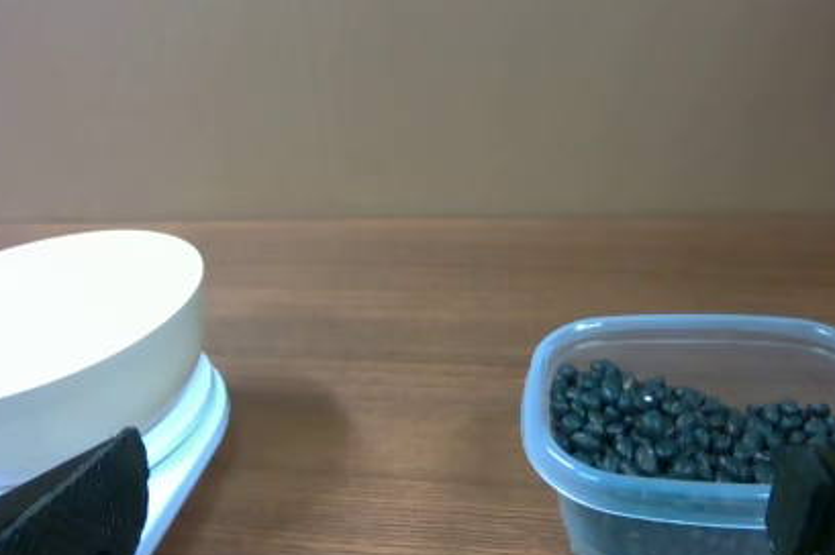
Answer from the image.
To reach the bowl seen at 29,354, the hand has to go left.
The camera is separated from the bowl seen at 29,354 by 36.8 cm.
